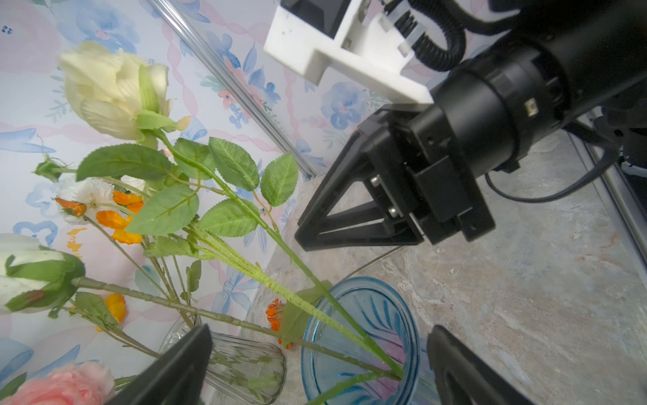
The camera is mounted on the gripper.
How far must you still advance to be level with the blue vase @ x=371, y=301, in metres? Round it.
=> ~0.08 m
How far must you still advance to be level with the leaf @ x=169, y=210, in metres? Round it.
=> ~0.10 m
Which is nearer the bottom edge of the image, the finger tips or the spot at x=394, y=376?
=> the spot at x=394, y=376
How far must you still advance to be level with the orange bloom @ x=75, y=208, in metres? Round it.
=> ~0.17 m
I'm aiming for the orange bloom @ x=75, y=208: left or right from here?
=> left
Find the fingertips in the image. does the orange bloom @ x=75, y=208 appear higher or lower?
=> higher
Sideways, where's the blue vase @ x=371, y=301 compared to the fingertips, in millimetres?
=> right by 46 mm
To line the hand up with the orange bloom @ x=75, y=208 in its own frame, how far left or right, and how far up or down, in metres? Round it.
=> left by 0.28 m; down by 0.03 m
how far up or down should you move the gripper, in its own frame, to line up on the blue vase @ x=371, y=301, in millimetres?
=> down by 70 mm
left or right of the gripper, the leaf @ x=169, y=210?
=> left
